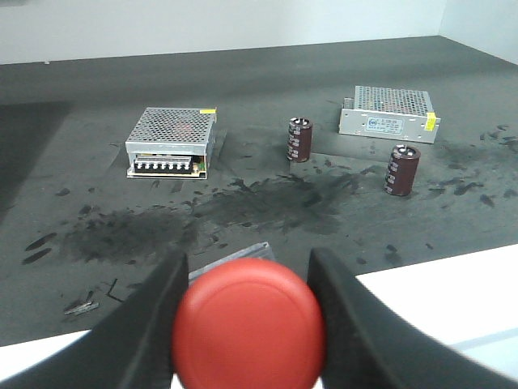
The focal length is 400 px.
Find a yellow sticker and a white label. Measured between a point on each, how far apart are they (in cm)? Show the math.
Yellow sticker: at (430, 121), depth ≈ 54.3 cm
White label: at (376, 125), depth ≈ 56.5 cm
Difference in the image plane ≈ 6.6 cm
Depth difference = 56.5 − 54.3 = 2.2 cm
Total distance = √(difference in the image plane² + depth difference²) = √(6.6² + 2.2²) = 7.0 cm
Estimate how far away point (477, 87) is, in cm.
74.8
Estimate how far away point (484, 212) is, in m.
0.43
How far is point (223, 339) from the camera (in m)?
0.09
